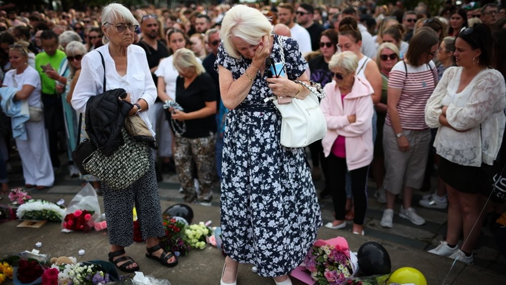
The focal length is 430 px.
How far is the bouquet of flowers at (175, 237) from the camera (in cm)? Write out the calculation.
Edges: (176, 218), (176, 256)
Actual size ≈ 32.8 cm
Size in the image = 256 - 218 = 38 px
Distance from the camera = focal length · actual size / size in the image = 430 · 32.8 / 38 = 371.2 cm
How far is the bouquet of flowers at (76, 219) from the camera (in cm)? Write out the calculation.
Edges: (62, 227), (92, 227)
Actual size ≈ 28.7 cm
Size in the image = 92 - 62 = 30 px
Distance from the camera = focal length · actual size / size in the image = 430 · 28.7 / 30 = 411.4 cm
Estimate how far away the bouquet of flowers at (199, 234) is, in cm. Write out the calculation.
Edges: (200, 221), (200, 249)
Actual size ≈ 24.7 cm
Size in the image = 249 - 221 = 28 px
Distance from the camera = focal length · actual size / size in the image = 430 · 24.7 / 28 = 379.3 cm
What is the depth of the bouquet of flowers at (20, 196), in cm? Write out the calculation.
Edges: (8, 196), (31, 196)
Actual size ≈ 26.2 cm
Size in the image = 31 - 8 = 23 px
Distance from the camera = focal length · actual size / size in the image = 430 · 26.2 / 23 = 489.8 cm
